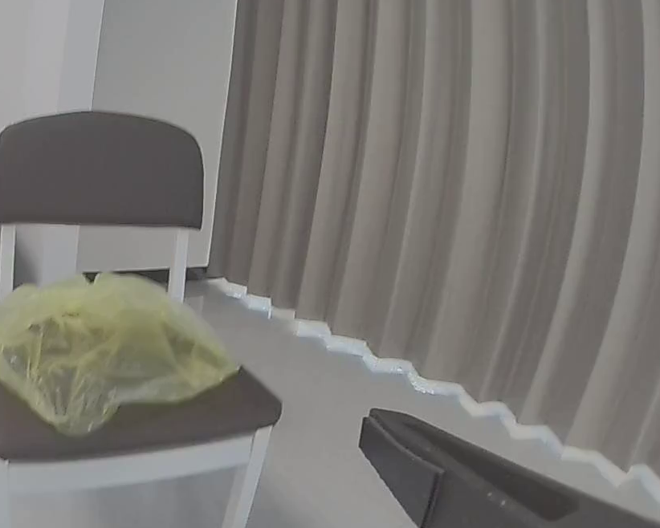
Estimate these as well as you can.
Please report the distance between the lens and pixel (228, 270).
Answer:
Approximately 2497mm.
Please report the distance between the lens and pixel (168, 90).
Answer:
Approximately 2037mm.
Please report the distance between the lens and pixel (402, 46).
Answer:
Approximately 1755mm.
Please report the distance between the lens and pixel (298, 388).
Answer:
Approximately 1510mm.
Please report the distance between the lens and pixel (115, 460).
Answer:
Approximately 416mm.
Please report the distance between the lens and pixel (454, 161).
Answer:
Approximately 1664mm.
